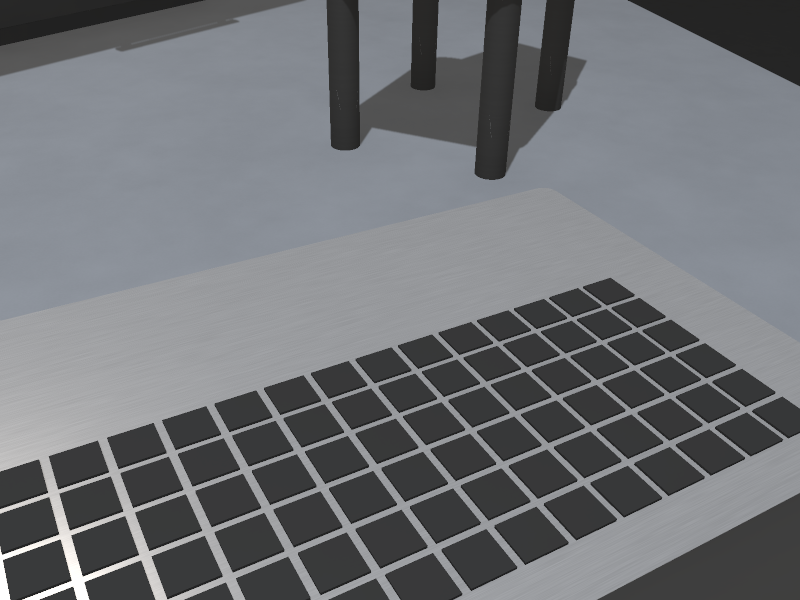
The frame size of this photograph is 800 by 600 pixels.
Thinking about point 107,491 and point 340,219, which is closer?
point 107,491

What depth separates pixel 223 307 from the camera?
350 mm

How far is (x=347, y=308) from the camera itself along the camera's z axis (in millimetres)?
351

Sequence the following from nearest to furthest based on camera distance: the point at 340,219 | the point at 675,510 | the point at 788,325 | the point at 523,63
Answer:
the point at 675,510 → the point at 788,325 → the point at 340,219 → the point at 523,63

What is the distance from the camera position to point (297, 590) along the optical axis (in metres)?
0.230

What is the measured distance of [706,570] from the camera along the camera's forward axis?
15.6 centimetres

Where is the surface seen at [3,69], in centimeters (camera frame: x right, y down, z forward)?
(-31.3, -18.2, 64.7)

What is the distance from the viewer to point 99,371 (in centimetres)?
31.2

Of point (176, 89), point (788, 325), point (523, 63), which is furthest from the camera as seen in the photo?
point (523, 63)

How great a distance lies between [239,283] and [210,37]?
44.0 cm

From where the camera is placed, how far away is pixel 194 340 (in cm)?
33.0

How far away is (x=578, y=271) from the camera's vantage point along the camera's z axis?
38.0 centimetres

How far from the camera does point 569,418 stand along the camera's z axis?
29.3 centimetres

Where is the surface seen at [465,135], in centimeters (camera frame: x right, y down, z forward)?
(4.4, -11.0, 54.9)

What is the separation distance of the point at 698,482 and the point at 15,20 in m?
0.664

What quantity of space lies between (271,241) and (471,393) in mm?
165

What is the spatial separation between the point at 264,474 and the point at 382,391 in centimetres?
5.7

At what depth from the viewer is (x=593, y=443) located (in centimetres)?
28.2

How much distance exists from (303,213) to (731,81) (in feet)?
1.303

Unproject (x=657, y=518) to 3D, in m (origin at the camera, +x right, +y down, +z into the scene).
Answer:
(0.080, 0.068, 0.256)

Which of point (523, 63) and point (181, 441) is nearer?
point (181, 441)

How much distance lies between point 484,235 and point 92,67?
409 millimetres
